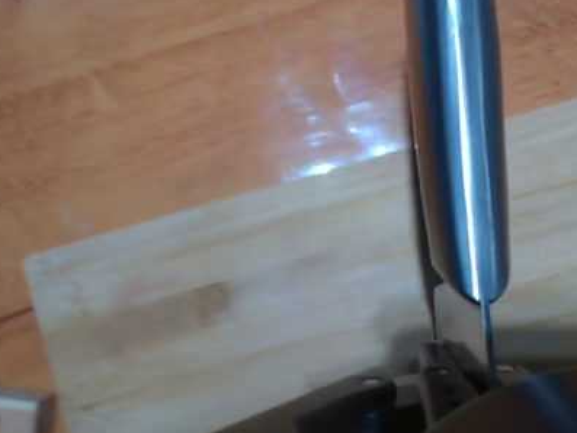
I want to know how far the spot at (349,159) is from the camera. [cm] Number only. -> 31.8
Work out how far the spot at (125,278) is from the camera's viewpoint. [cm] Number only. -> 31.5
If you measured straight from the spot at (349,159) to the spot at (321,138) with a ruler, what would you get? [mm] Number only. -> 17
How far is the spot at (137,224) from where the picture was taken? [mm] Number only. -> 315
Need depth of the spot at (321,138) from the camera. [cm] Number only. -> 32.2
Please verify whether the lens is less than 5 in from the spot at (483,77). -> no
